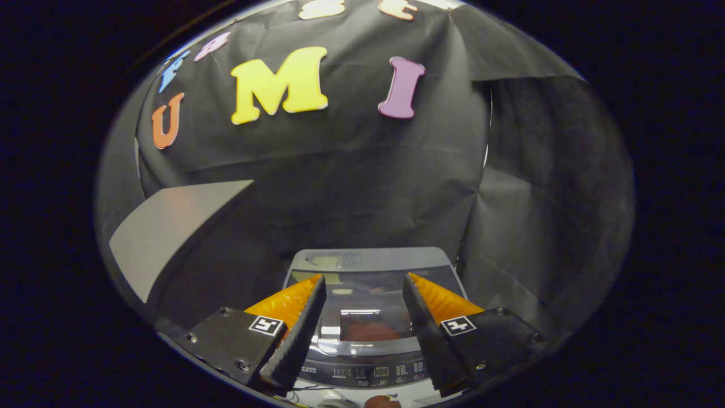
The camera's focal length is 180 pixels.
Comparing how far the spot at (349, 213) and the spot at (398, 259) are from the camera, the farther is the spot at (349, 213).
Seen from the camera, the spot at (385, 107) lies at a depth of 53.0 cm.
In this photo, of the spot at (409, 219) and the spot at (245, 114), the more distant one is the spot at (409, 219).
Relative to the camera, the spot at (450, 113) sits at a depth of 51.9 cm.
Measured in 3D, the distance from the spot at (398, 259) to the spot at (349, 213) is 44.7 cm.
